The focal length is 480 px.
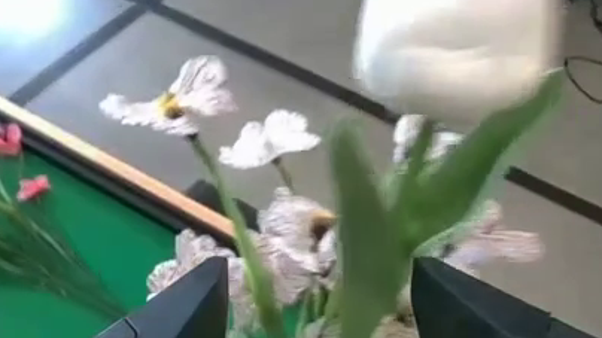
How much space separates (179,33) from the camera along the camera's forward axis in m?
1.944

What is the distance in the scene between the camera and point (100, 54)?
1833 mm

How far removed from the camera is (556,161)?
1761mm

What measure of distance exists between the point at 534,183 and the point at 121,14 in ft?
5.599

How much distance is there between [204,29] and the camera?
1976 millimetres

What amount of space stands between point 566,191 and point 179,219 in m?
1.591

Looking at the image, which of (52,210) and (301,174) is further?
(301,174)

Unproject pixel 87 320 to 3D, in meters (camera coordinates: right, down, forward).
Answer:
(-0.191, 0.135, 0.416)

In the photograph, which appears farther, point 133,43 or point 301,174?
point 133,43

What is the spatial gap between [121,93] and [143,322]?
1.799 m

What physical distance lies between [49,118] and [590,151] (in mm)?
1931

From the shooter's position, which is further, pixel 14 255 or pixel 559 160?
pixel 559 160

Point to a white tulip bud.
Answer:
(455,11)

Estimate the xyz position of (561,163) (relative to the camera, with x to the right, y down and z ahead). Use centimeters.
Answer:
(93.0, -1.9, 175.8)

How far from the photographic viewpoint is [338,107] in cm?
179.0

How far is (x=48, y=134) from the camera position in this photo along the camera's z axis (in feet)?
1.680

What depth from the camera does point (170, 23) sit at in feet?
6.480

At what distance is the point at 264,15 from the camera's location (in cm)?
206.3
